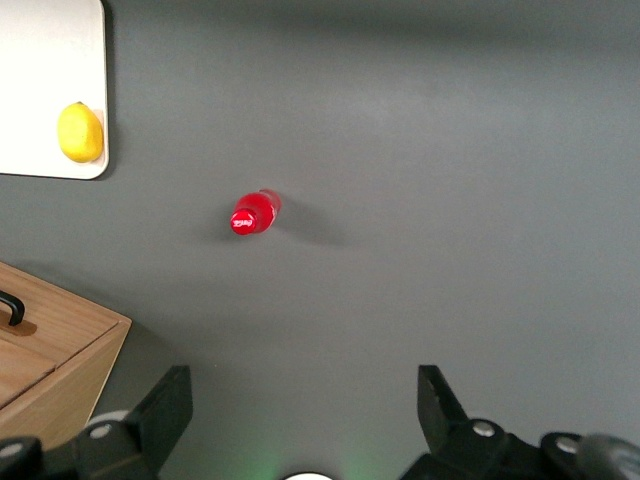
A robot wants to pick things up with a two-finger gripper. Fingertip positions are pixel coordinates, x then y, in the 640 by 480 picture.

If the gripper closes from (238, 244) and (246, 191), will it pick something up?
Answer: Yes

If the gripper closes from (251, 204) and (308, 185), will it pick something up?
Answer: No

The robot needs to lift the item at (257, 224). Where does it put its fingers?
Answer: [[220, 201], [278, 232]]

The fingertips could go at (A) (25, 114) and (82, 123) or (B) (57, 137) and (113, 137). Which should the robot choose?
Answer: B

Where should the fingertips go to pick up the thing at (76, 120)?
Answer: [[54, 127], [115, 139]]

